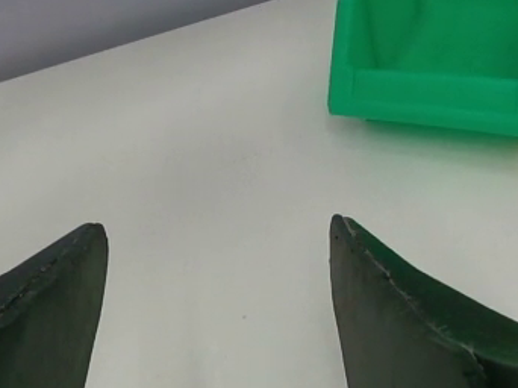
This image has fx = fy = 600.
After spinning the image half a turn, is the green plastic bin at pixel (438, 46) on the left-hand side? yes
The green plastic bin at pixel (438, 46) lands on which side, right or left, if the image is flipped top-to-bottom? right
